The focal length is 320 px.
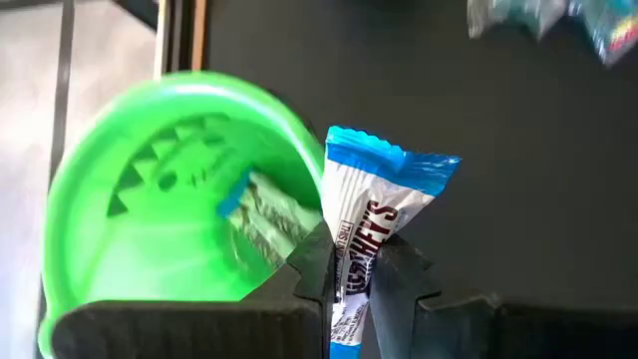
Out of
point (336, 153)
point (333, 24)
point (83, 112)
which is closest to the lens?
point (336, 153)

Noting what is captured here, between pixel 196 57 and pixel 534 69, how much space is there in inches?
11.53

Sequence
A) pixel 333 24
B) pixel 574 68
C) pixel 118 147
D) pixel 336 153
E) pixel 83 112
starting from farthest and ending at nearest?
pixel 83 112, pixel 333 24, pixel 574 68, pixel 118 147, pixel 336 153

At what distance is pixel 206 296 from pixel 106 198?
0.096 meters

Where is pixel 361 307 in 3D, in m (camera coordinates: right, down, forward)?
(0.012, 0.037, 0.096)

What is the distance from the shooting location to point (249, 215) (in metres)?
0.279

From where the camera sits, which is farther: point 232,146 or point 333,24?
point 333,24

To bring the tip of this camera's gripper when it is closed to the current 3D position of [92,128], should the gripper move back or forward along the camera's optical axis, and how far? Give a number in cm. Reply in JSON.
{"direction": "forward", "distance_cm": 6.4}

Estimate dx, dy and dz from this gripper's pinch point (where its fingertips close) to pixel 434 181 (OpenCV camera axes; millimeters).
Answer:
(19, -19, -25)

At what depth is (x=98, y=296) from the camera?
0.185 meters

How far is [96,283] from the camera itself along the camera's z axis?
18.6cm

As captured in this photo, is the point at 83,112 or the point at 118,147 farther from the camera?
the point at 83,112

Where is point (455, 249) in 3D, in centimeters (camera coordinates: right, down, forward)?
(10.2, 5.1, 24.5)

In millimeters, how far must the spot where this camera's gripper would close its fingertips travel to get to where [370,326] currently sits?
177

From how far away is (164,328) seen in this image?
0.034 meters

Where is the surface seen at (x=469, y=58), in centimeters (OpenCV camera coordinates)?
(11.5, -9.6, 24.9)

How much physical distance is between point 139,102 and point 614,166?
30.4 centimetres

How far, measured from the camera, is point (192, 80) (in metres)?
0.155

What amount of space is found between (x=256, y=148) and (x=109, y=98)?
156.3 cm

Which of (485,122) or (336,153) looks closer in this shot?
(336,153)

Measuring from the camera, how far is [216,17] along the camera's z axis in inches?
12.20

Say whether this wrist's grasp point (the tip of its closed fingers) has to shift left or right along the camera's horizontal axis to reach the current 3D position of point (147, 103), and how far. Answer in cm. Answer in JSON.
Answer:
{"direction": "left", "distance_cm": 10.2}

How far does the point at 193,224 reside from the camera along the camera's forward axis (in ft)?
0.848

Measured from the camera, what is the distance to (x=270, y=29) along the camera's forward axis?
29.3 centimetres

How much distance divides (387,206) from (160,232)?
20.0cm

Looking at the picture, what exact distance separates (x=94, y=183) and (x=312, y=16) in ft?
0.708

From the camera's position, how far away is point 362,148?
8.4 centimetres
